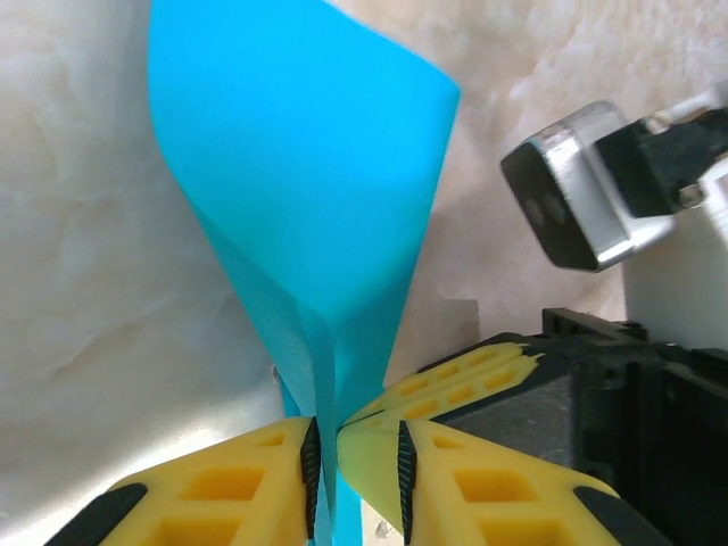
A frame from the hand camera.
Who is nearer to the camera, the point at column 639, row 366 or the point at column 590, row 324? Answer: The point at column 639, row 366.
Does the point at column 470, row 96 or the point at column 719, row 245 sit farther from the camera? Answer: The point at column 470, row 96.
From the point at column 499, row 287, how far is the point at column 590, row 324? Answer: 49 mm.
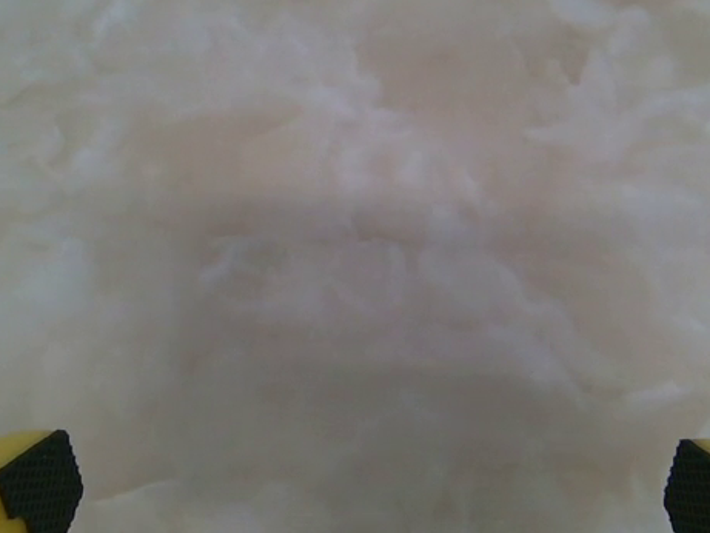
Who is nearer to the camera, the point at column 467, row 6 or the point at column 613, row 345? Answer: The point at column 613, row 345.
Does the point at column 470, row 348 or the point at column 493, row 94 sit farther from the camera? Answer: The point at column 493, row 94.
From the point at column 470, row 348, how far is the point at column 321, row 248? Answer: 50 mm.
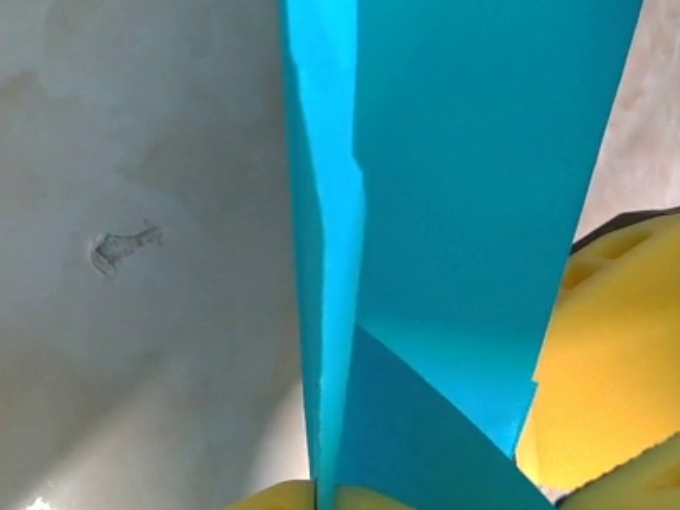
Who is nearer to the camera, the point at column 288, row 236 or the point at column 446, row 414? Answer: The point at column 446, row 414.
Does the point at column 404, row 307 or the point at column 14, row 446 sit farther from the camera? Answer: The point at column 404, row 307.
From the point at column 404, row 307, how far is the point at column 446, row 414? Answer: 30 mm.
